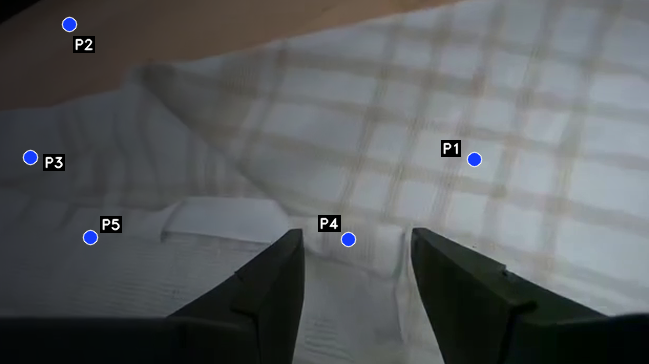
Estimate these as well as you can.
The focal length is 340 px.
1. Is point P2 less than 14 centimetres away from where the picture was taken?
No
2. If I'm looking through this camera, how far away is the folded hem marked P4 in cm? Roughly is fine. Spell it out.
Thirteen centimetres
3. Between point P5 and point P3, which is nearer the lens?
Point P5
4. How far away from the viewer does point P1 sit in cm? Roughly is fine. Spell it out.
Fourteen centimetres
